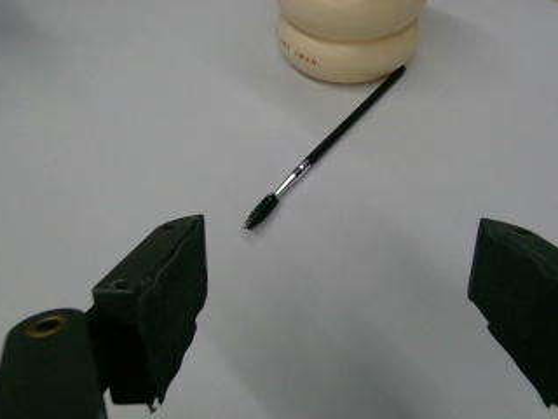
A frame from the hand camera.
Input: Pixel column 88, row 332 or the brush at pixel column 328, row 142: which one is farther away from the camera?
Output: the brush at pixel column 328, row 142
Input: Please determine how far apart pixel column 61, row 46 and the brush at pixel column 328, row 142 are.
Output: 237 millimeters
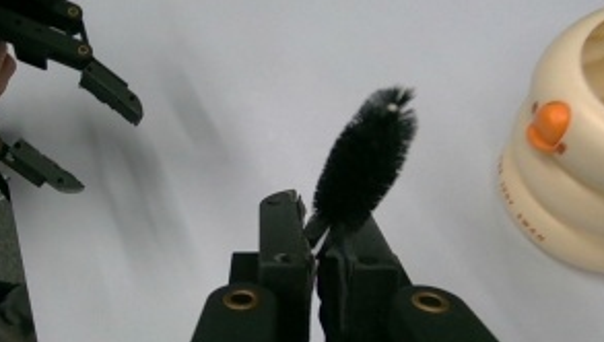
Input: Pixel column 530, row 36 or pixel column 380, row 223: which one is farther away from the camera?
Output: pixel column 530, row 36
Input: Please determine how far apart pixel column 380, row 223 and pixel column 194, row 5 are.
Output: 276 millimeters
